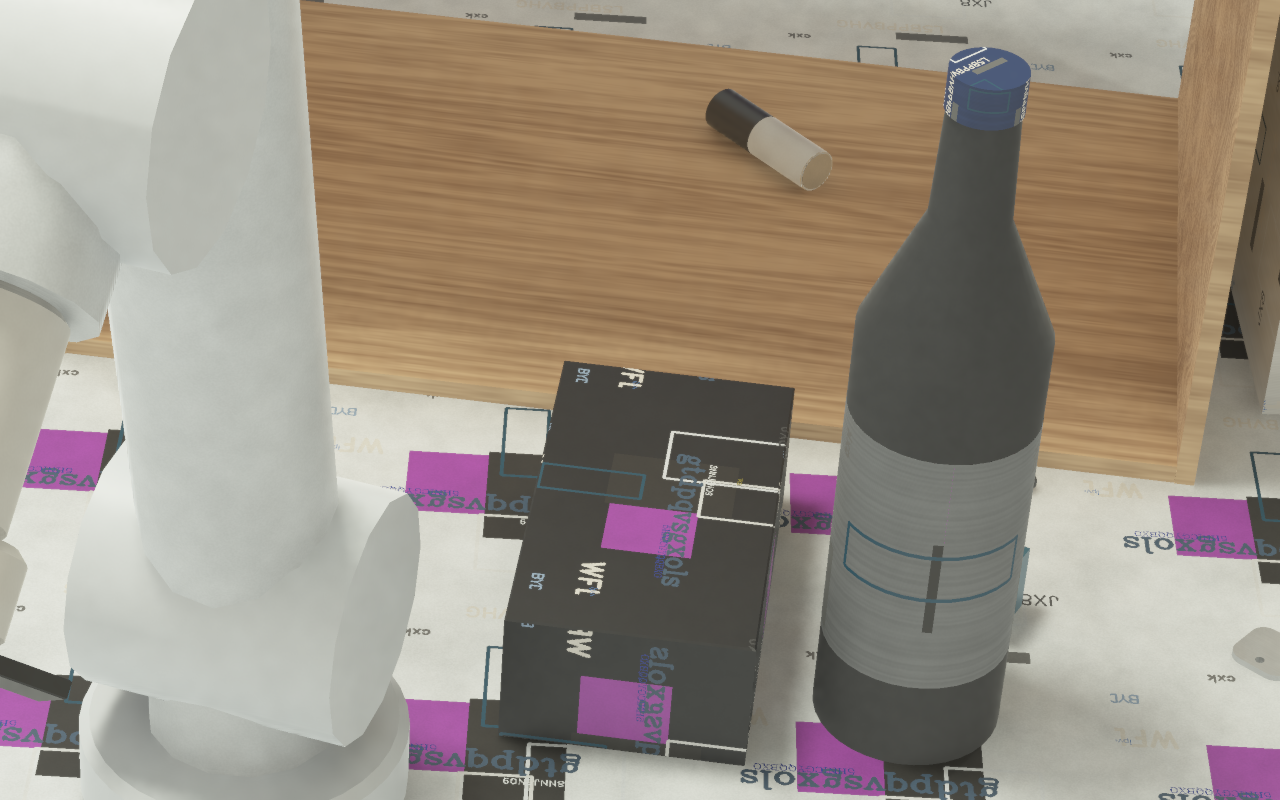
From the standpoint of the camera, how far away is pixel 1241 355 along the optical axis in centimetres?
181.2

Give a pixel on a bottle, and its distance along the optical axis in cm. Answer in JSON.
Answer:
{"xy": [939, 450], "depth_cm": 147.3}

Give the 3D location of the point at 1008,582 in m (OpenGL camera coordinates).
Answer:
(0.144, -0.071, -1.530)

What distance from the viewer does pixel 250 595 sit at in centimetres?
142.4

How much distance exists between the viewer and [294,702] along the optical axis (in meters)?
1.436

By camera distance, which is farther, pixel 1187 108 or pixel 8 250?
pixel 1187 108

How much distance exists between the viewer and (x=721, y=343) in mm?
1778

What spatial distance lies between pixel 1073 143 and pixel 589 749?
1.692 ft

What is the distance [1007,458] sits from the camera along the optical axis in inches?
58.41

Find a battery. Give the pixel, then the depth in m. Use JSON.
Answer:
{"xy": [769, 139], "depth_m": 1.888}

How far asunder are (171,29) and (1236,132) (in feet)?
2.034

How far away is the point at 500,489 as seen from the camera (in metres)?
1.694

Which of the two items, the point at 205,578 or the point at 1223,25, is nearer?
the point at 205,578

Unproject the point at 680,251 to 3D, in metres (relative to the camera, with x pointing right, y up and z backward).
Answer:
(0.019, 0.070, -1.837)

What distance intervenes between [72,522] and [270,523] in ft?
0.915

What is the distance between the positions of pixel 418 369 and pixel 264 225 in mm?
451

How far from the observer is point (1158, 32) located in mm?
2046

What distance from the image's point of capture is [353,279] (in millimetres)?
1801

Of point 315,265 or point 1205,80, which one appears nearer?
point 315,265
